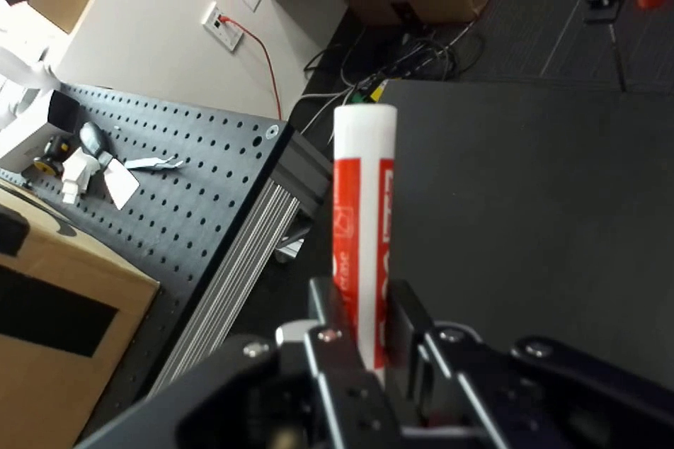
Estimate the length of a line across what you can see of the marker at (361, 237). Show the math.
Real span ≈ 1.6 cm
Edge pixels: (333, 236), (389, 239)
Span in the image = √((389 − 333)² + (239 − 236)²) = 56 px
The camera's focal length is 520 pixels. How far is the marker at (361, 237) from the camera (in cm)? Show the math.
Distance from the camera = focal length × real span ÷ span in the image = 520 × 1.6 ÷ 56 = 14.9 cm
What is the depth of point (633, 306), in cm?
31.7
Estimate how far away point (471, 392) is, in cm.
9.7
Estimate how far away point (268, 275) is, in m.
0.515
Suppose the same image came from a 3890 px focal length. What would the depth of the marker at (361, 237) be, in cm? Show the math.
Distance from the camera = focal length × real span ÷ span in the image = 3890 × 1.6 ÷ 56 = 111.1 cm
